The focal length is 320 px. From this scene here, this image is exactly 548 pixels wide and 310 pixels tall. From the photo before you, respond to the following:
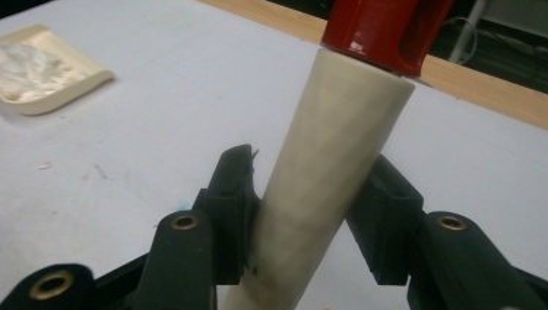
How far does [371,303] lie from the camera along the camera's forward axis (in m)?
0.199

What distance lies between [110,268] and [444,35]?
1.711 m

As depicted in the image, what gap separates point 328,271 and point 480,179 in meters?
0.153

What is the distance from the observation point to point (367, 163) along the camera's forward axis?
79 mm

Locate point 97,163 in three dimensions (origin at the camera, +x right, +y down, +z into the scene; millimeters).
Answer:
(-158, 7, 283)

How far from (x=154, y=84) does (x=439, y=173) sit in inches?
12.03

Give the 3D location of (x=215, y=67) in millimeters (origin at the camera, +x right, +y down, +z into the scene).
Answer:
(-69, -103, 378)

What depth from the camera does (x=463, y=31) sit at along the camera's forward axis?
1.347 meters

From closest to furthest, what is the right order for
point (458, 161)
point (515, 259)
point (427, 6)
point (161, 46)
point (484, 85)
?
point (427, 6)
point (515, 259)
point (458, 161)
point (484, 85)
point (161, 46)

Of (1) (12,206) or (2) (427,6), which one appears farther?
(1) (12,206)

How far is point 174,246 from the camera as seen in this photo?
63mm

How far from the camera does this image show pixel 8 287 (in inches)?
8.27

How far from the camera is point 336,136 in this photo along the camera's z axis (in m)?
0.074

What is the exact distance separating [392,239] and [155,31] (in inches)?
17.90

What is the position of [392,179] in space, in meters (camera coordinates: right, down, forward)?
(0.030, 0.006, 0.080)

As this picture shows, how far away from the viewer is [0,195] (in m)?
0.261

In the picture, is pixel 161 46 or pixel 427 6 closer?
pixel 427 6

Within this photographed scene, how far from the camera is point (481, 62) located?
1.538 meters

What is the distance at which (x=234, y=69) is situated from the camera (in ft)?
1.233

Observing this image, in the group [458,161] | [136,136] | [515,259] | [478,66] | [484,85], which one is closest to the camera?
[515,259]

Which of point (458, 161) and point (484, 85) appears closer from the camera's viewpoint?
point (458, 161)

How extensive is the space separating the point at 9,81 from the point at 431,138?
0.427 m

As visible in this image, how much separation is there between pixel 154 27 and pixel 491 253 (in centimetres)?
48.5
